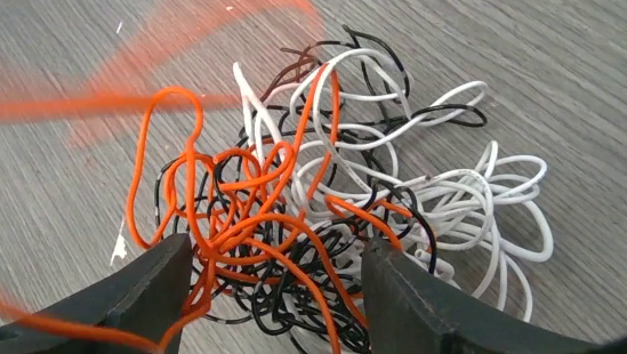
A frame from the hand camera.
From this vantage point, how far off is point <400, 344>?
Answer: 4.0 inches.
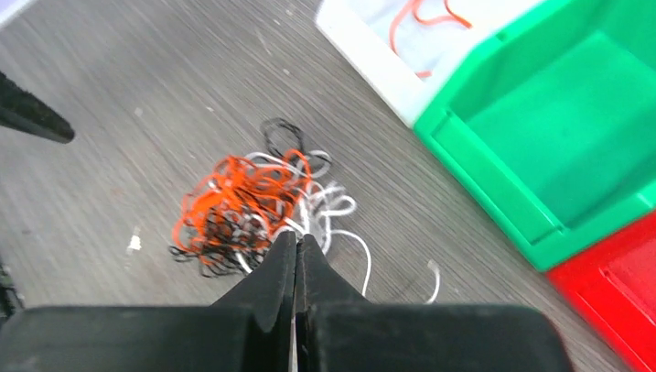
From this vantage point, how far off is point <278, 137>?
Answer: 12.6 inches.
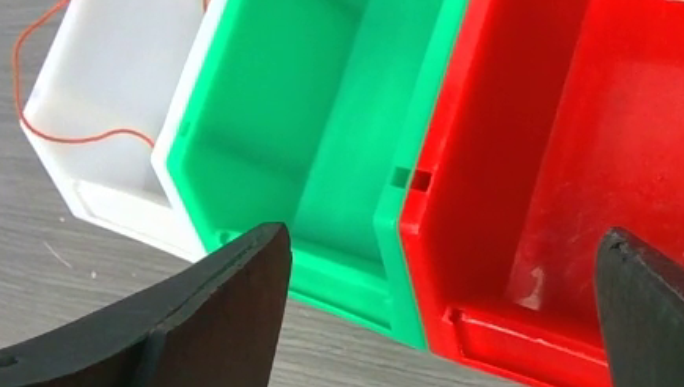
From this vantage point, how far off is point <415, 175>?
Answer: 8.9 inches.
